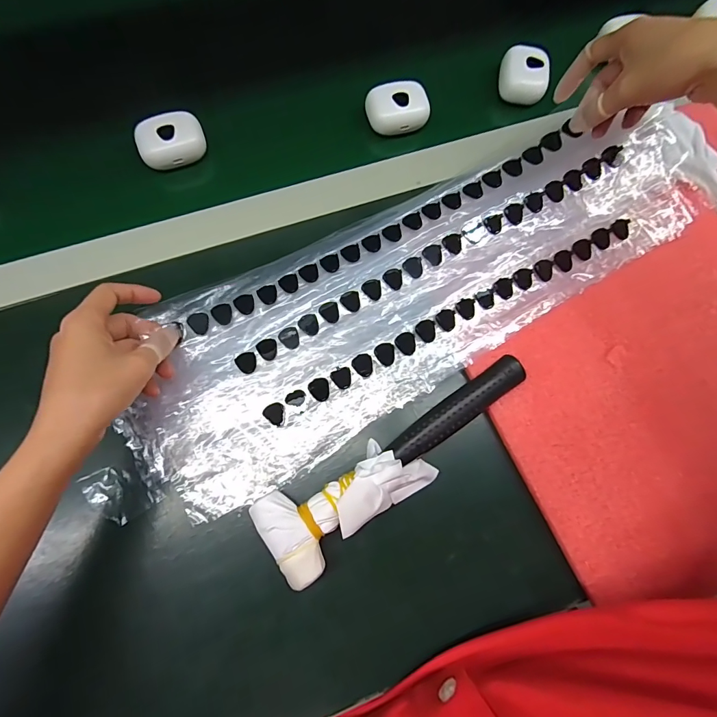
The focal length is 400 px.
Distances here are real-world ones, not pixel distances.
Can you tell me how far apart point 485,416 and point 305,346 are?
0.15 meters

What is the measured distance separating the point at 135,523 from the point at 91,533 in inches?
1.21

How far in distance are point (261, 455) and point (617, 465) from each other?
0.26 meters

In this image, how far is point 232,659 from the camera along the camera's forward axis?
0.851ft

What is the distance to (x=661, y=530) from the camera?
0.949 feet

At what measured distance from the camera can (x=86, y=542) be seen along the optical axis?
0.893 ft

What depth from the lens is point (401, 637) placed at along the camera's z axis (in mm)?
268

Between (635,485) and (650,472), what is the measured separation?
0.051 feet

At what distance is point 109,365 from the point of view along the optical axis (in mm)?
230

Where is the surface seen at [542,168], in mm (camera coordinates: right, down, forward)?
(153, -160, 339)

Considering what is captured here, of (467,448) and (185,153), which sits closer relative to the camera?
(467,448)

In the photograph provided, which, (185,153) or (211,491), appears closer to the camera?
(211,491)

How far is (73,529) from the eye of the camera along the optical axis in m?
0.27

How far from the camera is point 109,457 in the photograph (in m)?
0.29

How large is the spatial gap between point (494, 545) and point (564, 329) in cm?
17.6

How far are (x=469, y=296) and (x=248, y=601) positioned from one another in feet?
0.90

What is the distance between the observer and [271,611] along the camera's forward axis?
0.27 metres

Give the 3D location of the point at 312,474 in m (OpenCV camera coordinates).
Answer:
(-0.035, 0.086, 0.294)

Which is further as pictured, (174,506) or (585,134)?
(585,134)

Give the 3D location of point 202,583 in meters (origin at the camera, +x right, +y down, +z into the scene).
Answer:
(-0.108, 0.154, 0.272)

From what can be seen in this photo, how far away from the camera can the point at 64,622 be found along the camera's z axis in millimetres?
255

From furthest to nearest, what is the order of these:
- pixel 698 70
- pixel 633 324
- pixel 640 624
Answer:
1. pixel 633 324
2. pixel 698 70
3. pixel 640 624

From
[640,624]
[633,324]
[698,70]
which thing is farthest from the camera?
[633,324]
